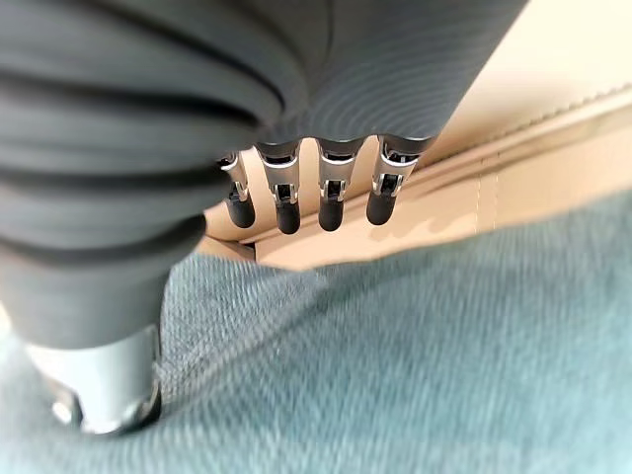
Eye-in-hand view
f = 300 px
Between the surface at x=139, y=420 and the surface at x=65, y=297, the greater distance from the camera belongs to the surface at x=139, y=420.
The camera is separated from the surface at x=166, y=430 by 3.7 inches.
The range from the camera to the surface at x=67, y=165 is 1.8 inches.
